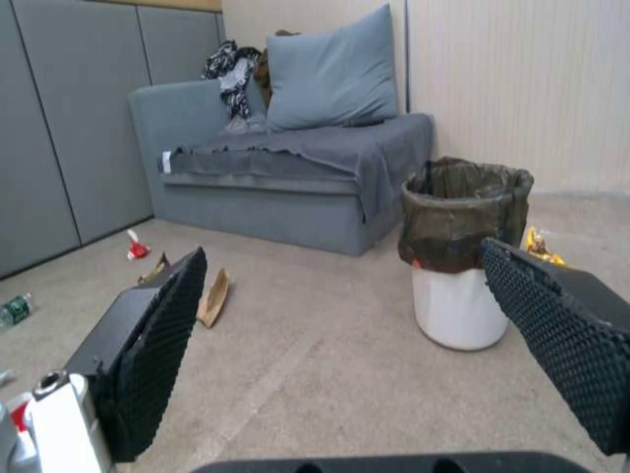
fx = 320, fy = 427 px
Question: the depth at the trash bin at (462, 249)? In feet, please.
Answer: 2.1 ft

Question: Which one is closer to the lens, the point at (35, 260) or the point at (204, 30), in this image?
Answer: the point at (35, 260)

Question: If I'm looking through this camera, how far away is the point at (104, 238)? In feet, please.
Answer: 5.5 ft

